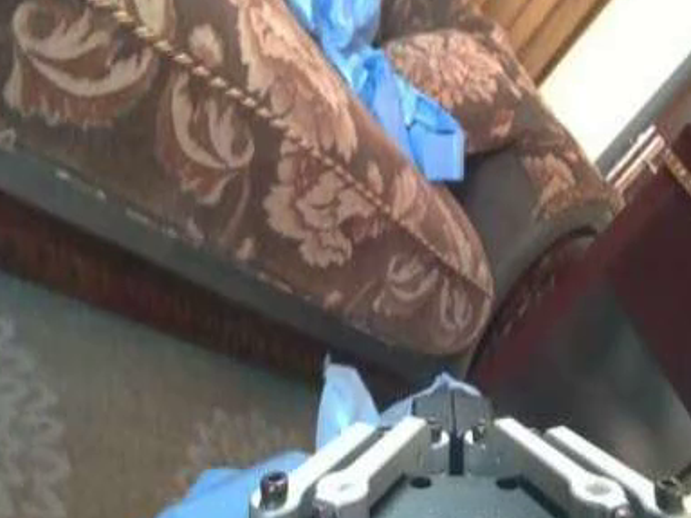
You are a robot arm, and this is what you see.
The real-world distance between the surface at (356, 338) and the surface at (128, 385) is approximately 17 inches.
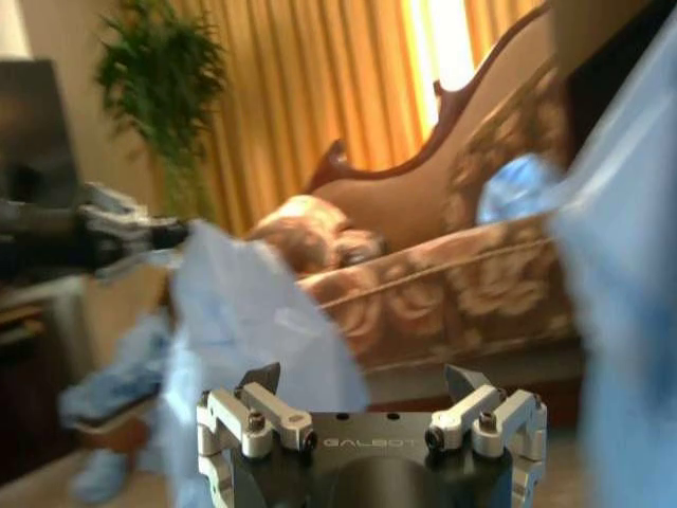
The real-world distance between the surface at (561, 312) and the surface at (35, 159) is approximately 101 inches.
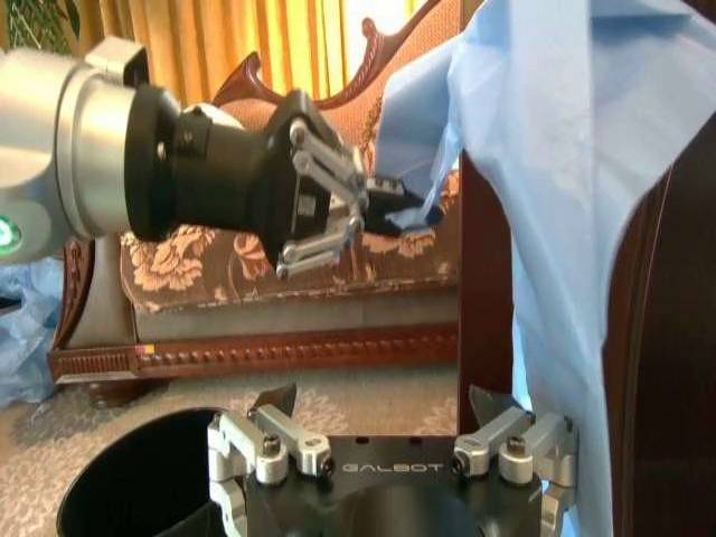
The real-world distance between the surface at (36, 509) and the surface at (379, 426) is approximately 31 inches.
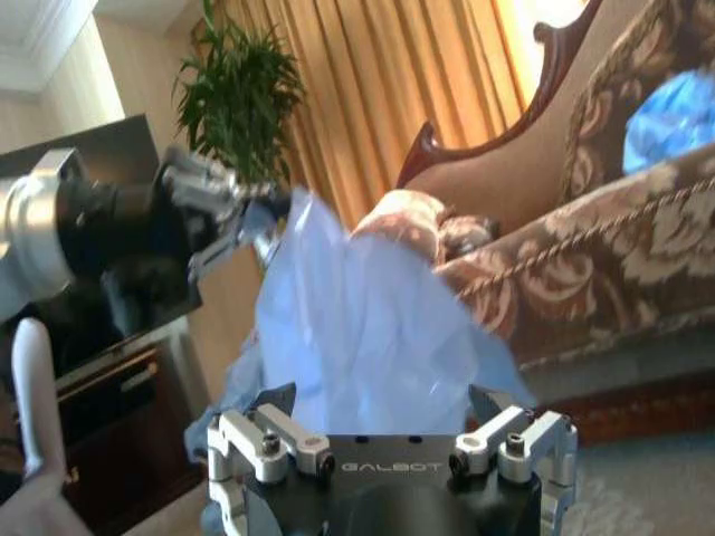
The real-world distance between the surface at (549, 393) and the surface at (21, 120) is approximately 133 inches.
